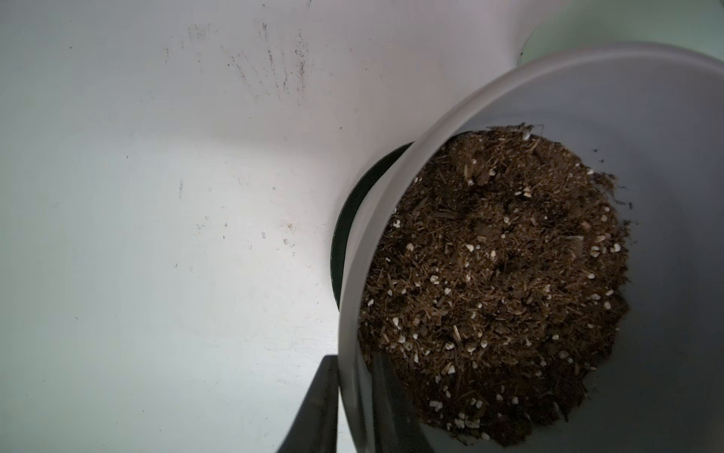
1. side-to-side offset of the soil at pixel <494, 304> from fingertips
0.076 m to the right
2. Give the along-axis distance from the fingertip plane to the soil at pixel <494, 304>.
0.045 m
